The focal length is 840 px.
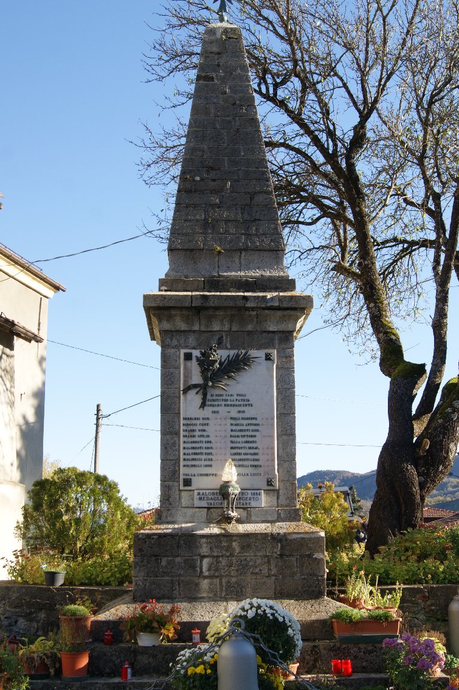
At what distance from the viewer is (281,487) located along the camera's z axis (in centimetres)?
843

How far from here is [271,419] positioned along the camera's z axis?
8528 mm

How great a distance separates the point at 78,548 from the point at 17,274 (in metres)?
12.4

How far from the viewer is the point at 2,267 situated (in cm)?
2106

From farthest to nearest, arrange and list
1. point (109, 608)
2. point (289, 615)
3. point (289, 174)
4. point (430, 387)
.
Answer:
1. point (289, 174)
2. point (430, 387)
3. point (109, 608)
4. point (289, 615)

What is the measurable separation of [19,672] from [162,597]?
1517mm

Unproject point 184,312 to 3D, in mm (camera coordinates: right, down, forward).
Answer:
(-468, -335, 8694)

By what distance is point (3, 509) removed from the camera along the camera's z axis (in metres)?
14.8

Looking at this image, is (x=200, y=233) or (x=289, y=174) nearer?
(x=200, y=233)

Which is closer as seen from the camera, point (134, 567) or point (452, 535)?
point (134, 567)

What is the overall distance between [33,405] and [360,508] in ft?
30.4

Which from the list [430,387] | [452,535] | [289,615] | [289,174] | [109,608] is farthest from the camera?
[289,174]

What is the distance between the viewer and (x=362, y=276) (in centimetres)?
1471

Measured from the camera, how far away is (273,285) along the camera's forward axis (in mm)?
8932

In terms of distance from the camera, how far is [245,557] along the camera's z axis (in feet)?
26.3

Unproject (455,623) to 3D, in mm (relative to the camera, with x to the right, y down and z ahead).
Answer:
(2119, 2616, 7817)

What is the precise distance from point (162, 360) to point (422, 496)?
596cm

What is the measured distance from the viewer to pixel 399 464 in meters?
12.8

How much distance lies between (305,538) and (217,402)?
1617 millimetres

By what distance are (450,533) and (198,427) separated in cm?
447

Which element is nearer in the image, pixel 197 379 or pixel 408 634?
pixel 408 634

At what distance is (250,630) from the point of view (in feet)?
21.2

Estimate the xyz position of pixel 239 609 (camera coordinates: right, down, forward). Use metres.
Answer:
(0.08, 2.06, 6.49)
